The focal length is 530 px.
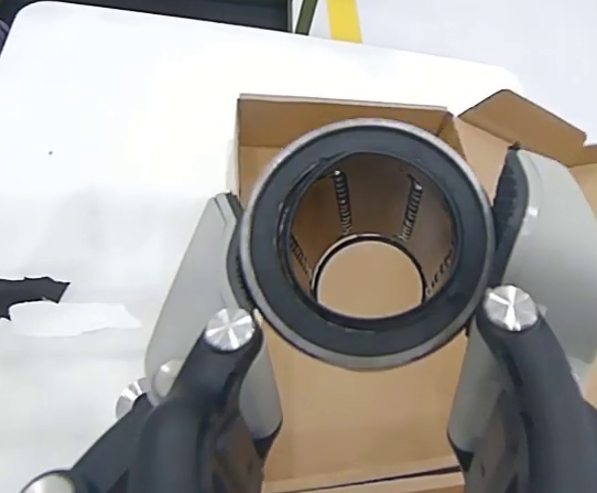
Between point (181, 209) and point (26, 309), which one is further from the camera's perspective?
point (181, 209)

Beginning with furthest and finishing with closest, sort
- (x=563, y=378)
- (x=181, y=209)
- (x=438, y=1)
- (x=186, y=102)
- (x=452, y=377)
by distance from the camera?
(x=438, y=1) > (x=186, y=102) > (x=181, y=209) > (x=452, y=377) > (x=563, y=378)

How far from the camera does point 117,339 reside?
0.429 meters

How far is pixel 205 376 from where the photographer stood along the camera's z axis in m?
0.087

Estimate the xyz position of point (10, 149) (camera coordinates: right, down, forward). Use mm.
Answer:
(-250, -85, 493)

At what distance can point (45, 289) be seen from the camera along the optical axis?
33.8cm

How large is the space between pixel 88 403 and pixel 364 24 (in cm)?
138.3

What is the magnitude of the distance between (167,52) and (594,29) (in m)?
1.773

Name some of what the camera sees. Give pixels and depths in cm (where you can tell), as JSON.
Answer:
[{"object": "box floor", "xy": [351, 407], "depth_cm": 42.3}, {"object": "bearing", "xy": [366, 252]}]

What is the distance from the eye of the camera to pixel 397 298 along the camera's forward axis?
46.9 centimetres

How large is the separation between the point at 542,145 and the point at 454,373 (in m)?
0.274

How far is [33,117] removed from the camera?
513mm

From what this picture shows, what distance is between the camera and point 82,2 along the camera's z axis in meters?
1.112

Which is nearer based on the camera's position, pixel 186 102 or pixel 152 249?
pixel 152 249

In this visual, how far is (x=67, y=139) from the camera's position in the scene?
507mm

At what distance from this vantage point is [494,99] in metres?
0.484

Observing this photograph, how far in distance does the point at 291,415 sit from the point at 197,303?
33.0 cm

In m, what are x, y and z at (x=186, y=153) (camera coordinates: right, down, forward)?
(-0.107, -0.087, 0.516)
